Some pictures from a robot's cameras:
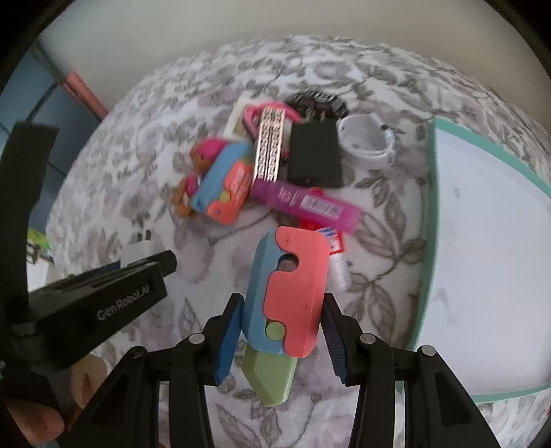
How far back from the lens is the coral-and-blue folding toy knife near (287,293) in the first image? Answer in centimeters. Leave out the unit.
10.6
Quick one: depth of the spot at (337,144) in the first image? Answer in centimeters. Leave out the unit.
14.1
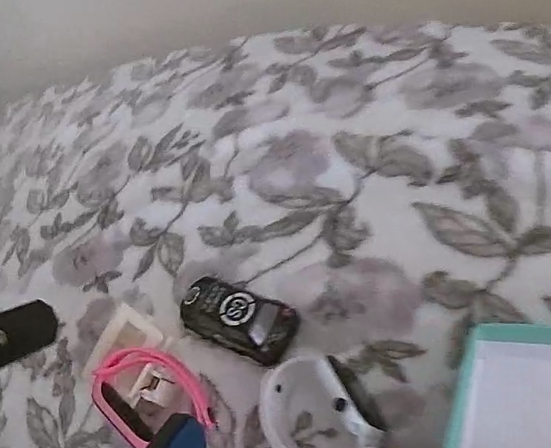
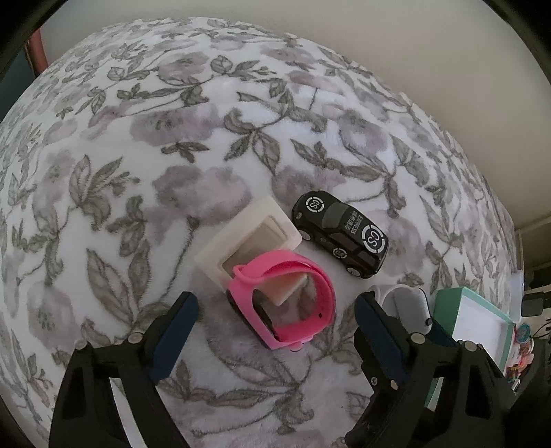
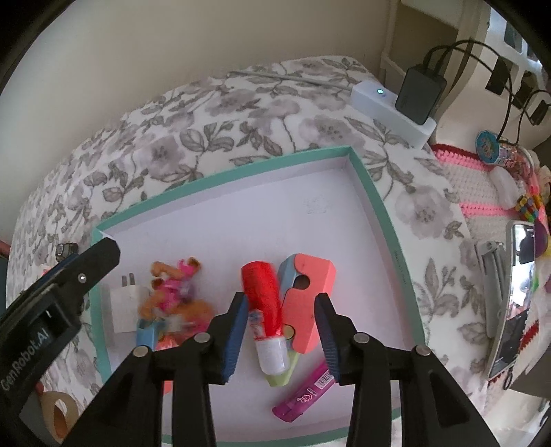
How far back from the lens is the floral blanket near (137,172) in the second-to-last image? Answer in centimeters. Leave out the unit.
12.6
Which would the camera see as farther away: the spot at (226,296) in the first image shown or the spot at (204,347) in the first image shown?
spot at (226,296) in the first image shown
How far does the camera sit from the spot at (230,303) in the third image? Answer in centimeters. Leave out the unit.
12.1
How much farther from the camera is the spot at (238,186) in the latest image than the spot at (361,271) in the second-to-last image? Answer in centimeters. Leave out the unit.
5.8
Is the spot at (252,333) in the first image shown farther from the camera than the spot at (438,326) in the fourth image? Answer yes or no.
no
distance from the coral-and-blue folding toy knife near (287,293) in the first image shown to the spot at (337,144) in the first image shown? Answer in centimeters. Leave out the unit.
11.1
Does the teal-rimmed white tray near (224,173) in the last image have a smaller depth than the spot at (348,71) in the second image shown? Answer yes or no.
yes
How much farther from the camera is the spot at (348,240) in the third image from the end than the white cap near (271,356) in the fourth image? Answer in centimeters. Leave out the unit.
13.7
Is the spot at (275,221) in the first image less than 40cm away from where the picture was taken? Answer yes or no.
yes
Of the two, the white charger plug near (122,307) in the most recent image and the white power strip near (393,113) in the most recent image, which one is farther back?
white power strip
